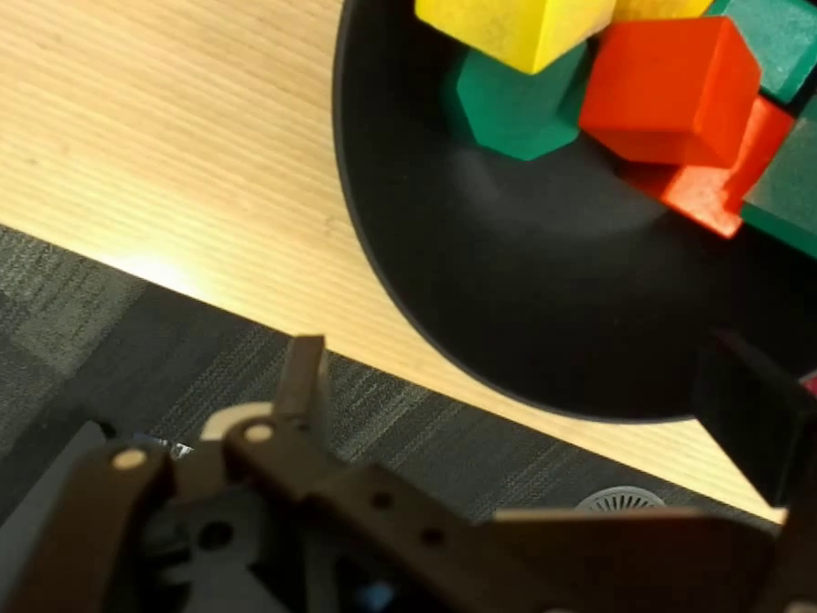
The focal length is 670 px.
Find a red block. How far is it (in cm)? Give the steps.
Position in the image: (675, 71)
Edges: (589, 82), (757, 94)
Apparent span = sqrt((757 - 589)^2 + (94 - 82)^2) = 168 px
Real span ≈ 4.5 cm
Distance = focal length * real span / apparent span = 670 * 4.5 / 168 = 17.9 cm
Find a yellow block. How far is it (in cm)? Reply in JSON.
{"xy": [524, 30], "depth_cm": 15.4}
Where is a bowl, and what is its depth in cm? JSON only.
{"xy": [561, 284], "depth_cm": 22.7}
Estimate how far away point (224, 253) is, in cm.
24.8
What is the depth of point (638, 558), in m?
0.087
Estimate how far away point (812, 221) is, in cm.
17.8
